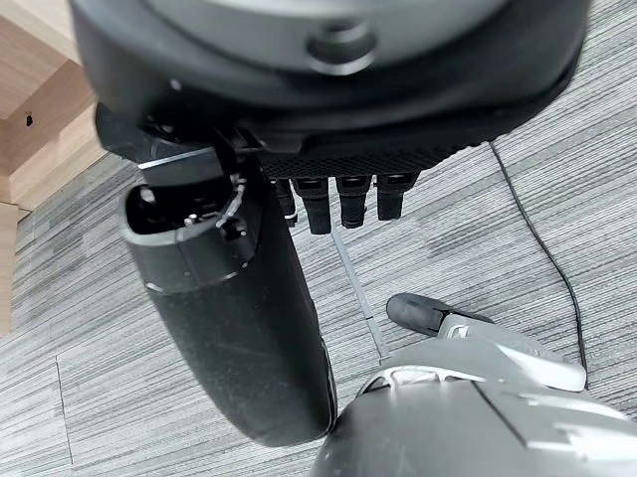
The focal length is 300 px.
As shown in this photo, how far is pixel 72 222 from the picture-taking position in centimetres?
102.8

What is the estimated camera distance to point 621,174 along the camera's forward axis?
50.8 cm

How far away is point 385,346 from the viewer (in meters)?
0.604

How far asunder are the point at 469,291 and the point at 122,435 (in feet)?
3.182

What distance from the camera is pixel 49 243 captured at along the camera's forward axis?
1.049 metres

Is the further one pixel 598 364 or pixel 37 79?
pixel 37 79

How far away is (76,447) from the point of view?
0.903 metres

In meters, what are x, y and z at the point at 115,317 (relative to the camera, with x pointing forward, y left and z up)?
(0.891, 0.590, -0.206)

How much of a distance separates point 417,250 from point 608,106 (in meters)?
0.411

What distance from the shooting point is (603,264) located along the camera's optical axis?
0.506 metres

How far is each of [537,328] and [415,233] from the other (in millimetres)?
267

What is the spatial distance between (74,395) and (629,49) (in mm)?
1592

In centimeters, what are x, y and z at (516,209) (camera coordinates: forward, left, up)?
(55.7, -36.8, 7.1)

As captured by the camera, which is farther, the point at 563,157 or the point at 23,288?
the point at 23,288

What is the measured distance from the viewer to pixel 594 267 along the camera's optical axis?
51.0 cm

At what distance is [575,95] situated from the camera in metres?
0.545

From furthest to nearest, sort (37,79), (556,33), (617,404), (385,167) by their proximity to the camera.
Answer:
(37,79) > (617,404) > (385,167) > (556,33)

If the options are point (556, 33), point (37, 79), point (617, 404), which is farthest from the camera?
point (37, 79)

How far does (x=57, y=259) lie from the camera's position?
103.7cm

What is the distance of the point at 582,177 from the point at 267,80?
68.7 centimetres

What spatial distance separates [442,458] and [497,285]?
0.581m

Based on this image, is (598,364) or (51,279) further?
(51,279)

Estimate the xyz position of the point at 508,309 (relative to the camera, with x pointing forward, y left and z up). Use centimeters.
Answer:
(54.5, -34.6, -11.2)
